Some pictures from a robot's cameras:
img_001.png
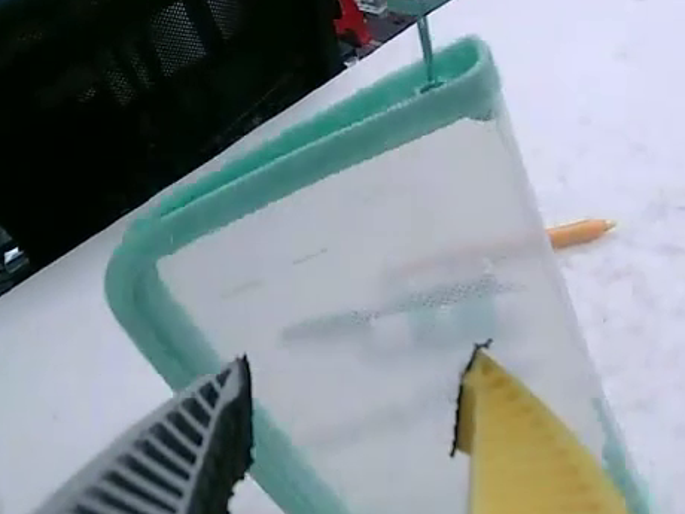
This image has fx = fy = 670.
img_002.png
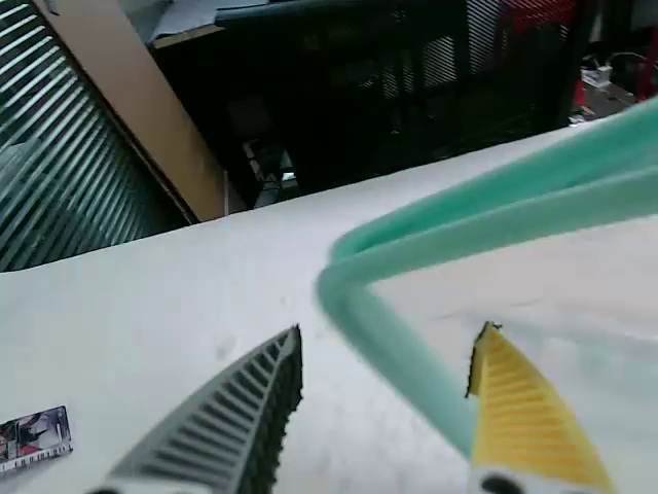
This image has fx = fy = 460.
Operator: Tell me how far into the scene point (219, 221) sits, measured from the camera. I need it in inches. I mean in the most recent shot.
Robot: 23.6 inches
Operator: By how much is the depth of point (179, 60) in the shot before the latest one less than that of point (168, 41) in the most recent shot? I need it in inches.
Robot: 33.3 inches
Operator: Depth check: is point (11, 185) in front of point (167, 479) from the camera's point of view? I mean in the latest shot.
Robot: no
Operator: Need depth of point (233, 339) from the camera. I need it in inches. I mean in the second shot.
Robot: 17.5 inches
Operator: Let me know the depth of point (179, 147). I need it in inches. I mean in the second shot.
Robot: 54.5 inches
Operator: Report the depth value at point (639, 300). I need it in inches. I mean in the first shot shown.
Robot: 15.9 inches
